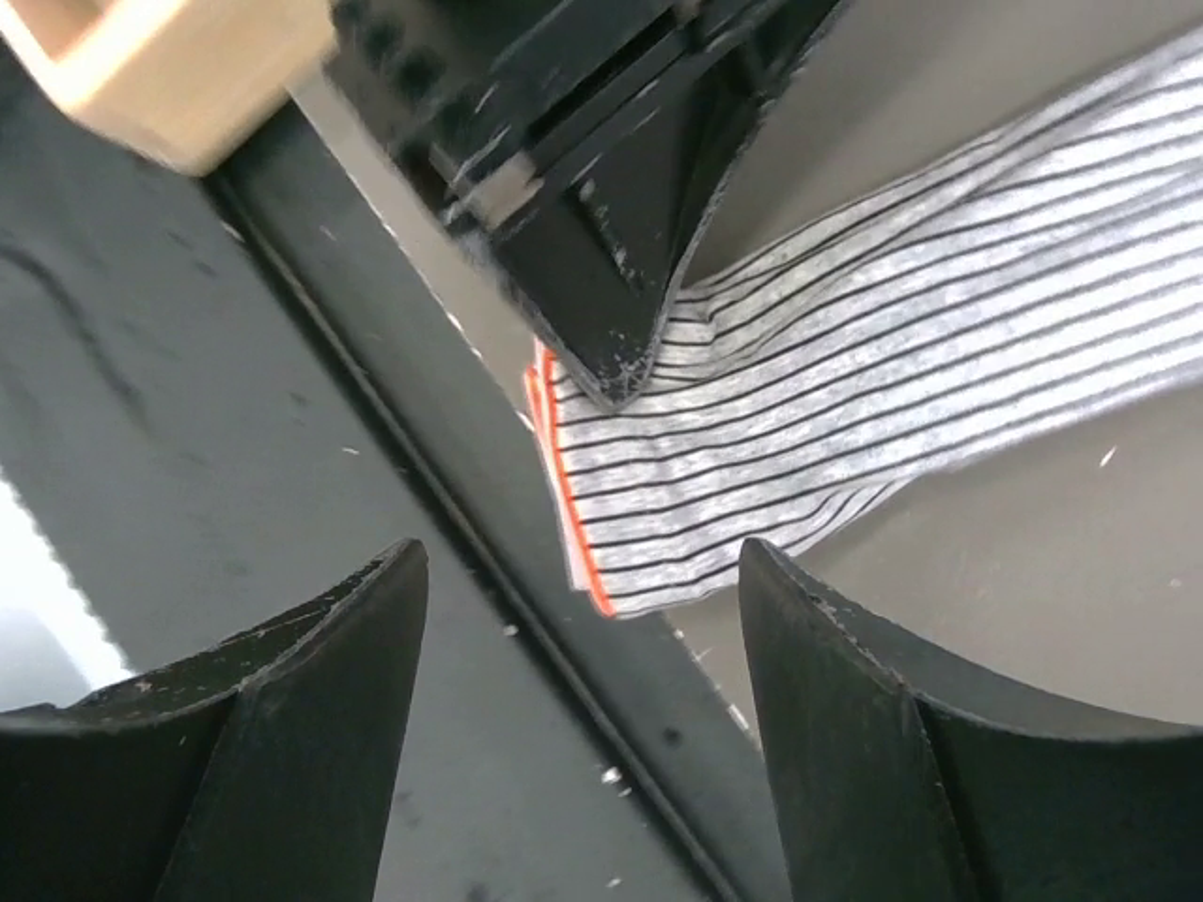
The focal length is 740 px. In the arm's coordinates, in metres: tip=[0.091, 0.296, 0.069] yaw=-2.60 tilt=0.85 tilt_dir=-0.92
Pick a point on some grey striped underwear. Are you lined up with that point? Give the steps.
Grey striped underwear: pixel (1008, 295)
Spot straight below the gripper: (609, 524)
Offset right in the image ≈ 0.105 m
Offset up in the image ≈ 0.062 m
Image right, in the arm's axes = (cos(yaw), sin(yaw)) = (cos(-2.60), sin(-2.60)) = (-0.857, -0.516)
Image up, in the arm's axes = (-sin(yaw), cos(yaw)) = (0.516, -0.857)
Move = offset right × image right + offset up × image up = 0.105 × (-0.857, -0.516) + 0.062 × (0.516, -0.857) = (-0.058, -0.107) m
New position = tip + move = (0.091, 0.296) + (-0.058, -0.107) = (0.033, 0.189) m
Distance to move = √((-0.058)² + (-0.107)²) = 0.122 m
Lined up (within 0.02 m)? 0.122 ≥ 0.02, so no
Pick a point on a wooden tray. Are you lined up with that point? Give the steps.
Wooden tray: pixel (173, 79)
Spot straight below the gripper: (609, 524)
Offset right in the image ≈ -0.115 m
Offset up in the image ≈ 0.118 m
Image right, in the arm's axes = (cos(yaw), sin(yaw)) = (cos(-2.60), sin(-2.60)) = (-0.857, -0.516)
Image up, in the arm's axes = (-sin(yaw), cos(yaw)) = (0.516, -0.857)
Move = offset right × image right + offset up × image up = -0.115 × (-0.857, -0.516) + 0.118 × (0.516, -0.857) = (0.159, -0.042) m
New position = tip + move = (0.091, 0.296) + (0.159, -0.042) = (0.250, 0.254) m
Distance to move = √(0.159² + (-0.042)²) = 0.164 m
Lined up (within 0.02 m)? 0.164 ≥ 0.02, so no
